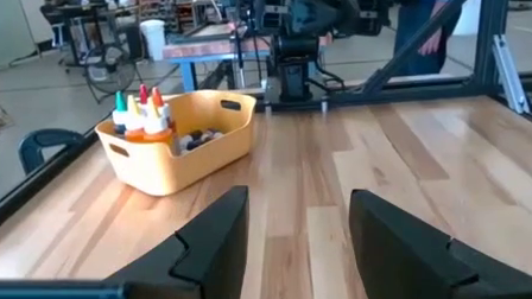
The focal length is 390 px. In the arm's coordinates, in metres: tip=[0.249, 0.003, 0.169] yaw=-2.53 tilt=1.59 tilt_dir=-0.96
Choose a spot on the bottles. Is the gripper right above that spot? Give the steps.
Bottles: pixel (138, 113)
Going straight down, the gripper lands: below the picture
Error right in the picture ≈ -0.183 m
Error up in the picture ≈ 0.361 m
Picture right, in the arm's axes = (cos(yaw), sin(yaw)) = (cos(-2.53), sin(-2.53)) = (-0.819, -0.574)
Picture up, in the arm's axes = (-sin(yaw), cos(yaw)) = (0.574, -0.819)
Move = error right × picture right + error up × picture up = -0.183 × (-0.819, -0.574) + 0.361 × (0.574, -0.819) = (0.357, -0.191) m
New position = tip + move = (0.249, 0.003) + (0.357, -0.191) = (0.606, -0.188) m
Distance to move = √(0.357² + (-0.191)²) = 0.405 m
Lined up (within 0.02 m)? 0.405 ≥ 0.02, so no
